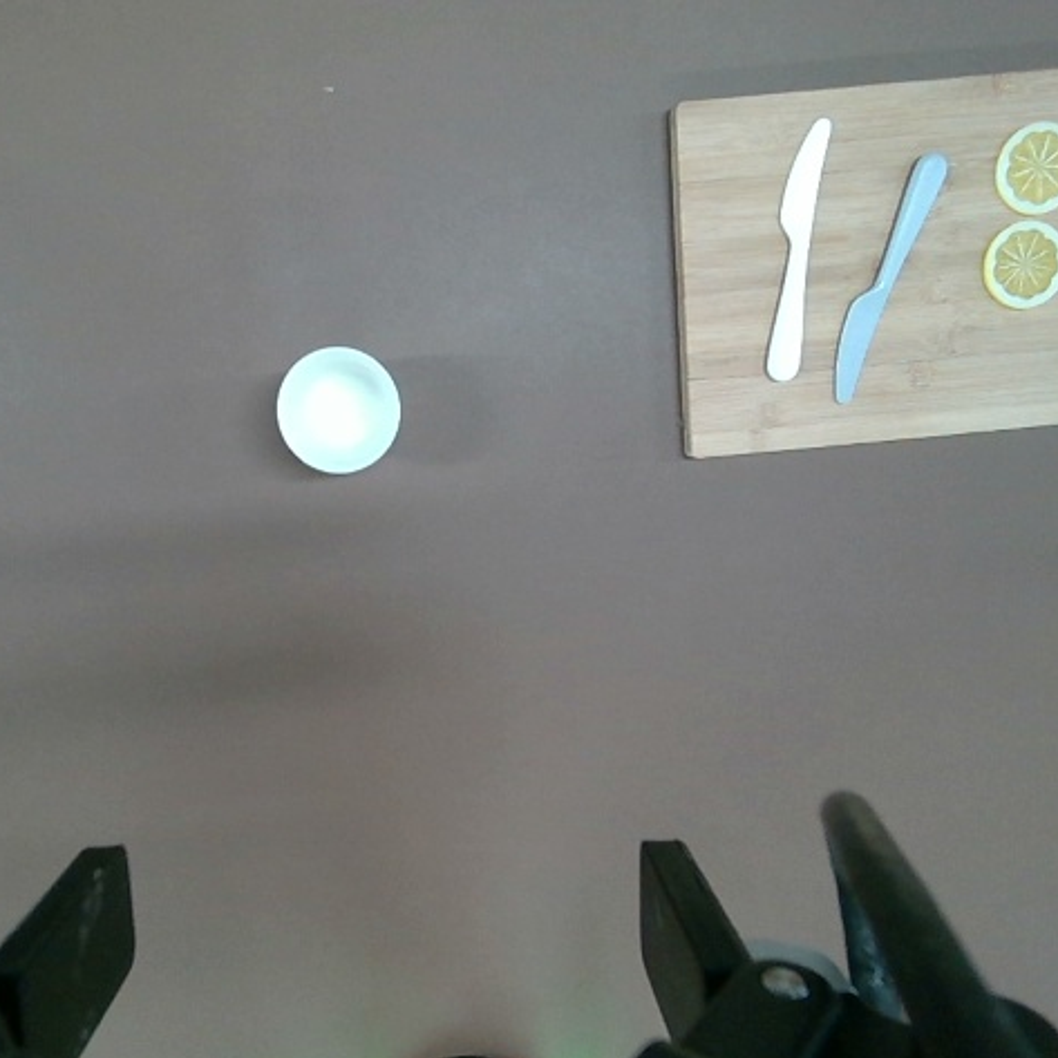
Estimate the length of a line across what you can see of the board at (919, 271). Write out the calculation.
Real span ≈ 23.9 cm
Edge pixels: (902, 84), (934, 434)
Span in the image = √((934 − 902)² + (434 − 84)²) = 351 px
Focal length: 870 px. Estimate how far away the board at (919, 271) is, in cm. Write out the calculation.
Depth = focal length × real span / span in the image = 870 × 23.9 / 351 = 59.2 cm
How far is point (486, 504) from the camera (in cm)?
62.8
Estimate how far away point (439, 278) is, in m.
0.60
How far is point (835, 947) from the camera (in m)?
0.70
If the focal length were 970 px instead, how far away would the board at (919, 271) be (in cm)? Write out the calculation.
Depth = focal length × real span / span in the image = 970 × 23.9 / 351 = 66.0 cm
